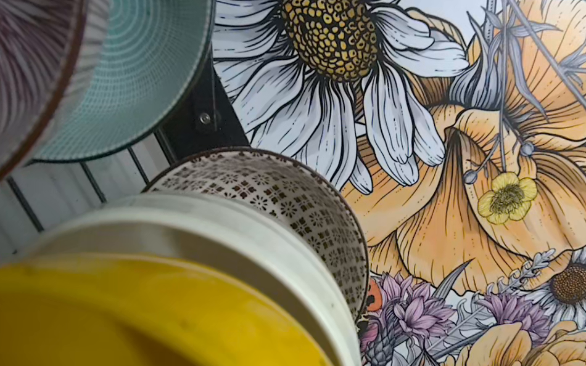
Find the distance between the surface at x=416, y=127 and the camera. (in centimetres) Roughly is fine.
42cm or so.
Tell me: the surface at x=332, y=4 or the surface at x=544, y=349, which is nearer the camera?
The surface at x=332, y=4 is in front.
How far is the surface at x=324, y=8 from where the picture was taken in centimetres? Roughly is fine.
It's 40cm away.
Say whether the surface at x=527, y=86 is located less than 20cm from the camera that shot this. Yes or no?
no
The surface at x=268, y=45 closer than 20cm to the lens? Yes or no?
no
Report the point-to-point distance between the surface at x=268, y=45 and the surface at x=324, y=8. (in centimetres) Roughly is fine.
Just about 6cm.
